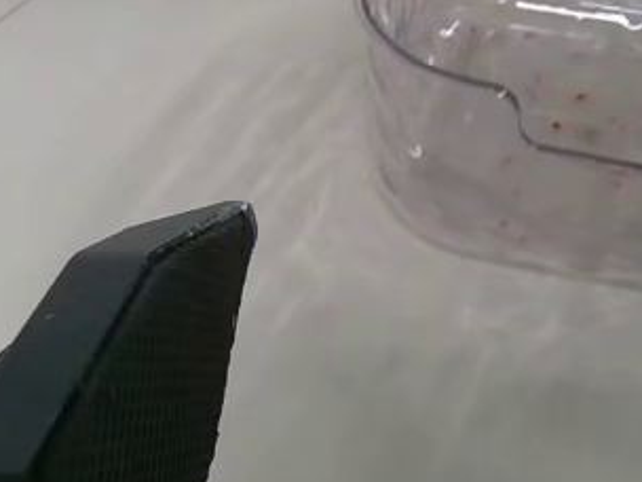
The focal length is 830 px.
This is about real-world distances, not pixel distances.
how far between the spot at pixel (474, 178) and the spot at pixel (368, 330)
Approximately 5.4 cm.
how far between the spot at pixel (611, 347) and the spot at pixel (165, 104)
Approximately 17.1 cm.
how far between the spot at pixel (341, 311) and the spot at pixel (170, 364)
Approximately 16.3 cm.
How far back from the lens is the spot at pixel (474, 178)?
Approximately 24.1 cm.
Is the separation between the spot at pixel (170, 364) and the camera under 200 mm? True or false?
True.
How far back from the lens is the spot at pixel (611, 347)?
Approximately 22.7 cm.
